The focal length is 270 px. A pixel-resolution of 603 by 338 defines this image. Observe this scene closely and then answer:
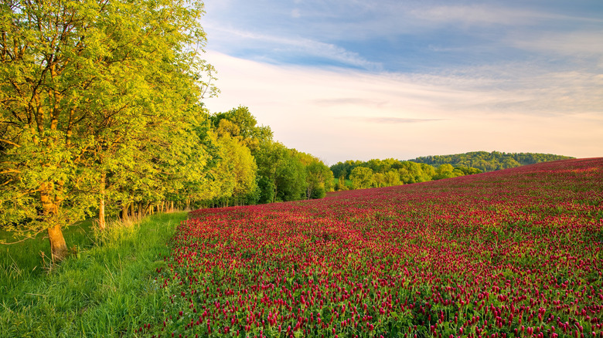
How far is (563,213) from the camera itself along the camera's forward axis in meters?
8.05

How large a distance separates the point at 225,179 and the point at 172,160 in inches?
775

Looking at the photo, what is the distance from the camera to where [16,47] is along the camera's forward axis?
736cm

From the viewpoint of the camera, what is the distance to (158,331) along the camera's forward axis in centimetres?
374

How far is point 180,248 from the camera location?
7.26 meters

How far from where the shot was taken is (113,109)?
8.67 m

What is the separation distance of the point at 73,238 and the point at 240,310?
13.3 meters

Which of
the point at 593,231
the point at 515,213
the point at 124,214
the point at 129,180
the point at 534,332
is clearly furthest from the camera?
the point at 124,214

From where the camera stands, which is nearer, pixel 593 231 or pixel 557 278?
pixel 557 278

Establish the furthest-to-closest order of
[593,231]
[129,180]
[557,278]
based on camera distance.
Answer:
[129,180]
[593,231]
[557,278]

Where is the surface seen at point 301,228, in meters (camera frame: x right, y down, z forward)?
(0.01, 1.92, 8.52)

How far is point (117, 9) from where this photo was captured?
8.95 meters

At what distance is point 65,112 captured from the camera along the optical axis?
925cm

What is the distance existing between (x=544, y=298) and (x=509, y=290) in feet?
1.74

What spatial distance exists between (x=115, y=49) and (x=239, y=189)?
30274 mm

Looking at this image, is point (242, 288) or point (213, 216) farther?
point (213, 216)

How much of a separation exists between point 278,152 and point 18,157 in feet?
141

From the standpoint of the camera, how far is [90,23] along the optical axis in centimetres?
835

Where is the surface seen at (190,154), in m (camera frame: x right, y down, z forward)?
(-6.13, -0.79, 14.69)

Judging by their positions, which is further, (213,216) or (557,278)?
(213,216)

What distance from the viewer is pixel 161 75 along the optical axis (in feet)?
33.0

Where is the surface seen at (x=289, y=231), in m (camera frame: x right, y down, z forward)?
(-0.37, 1.93, 8.13)

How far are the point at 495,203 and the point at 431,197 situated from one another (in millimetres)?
3854
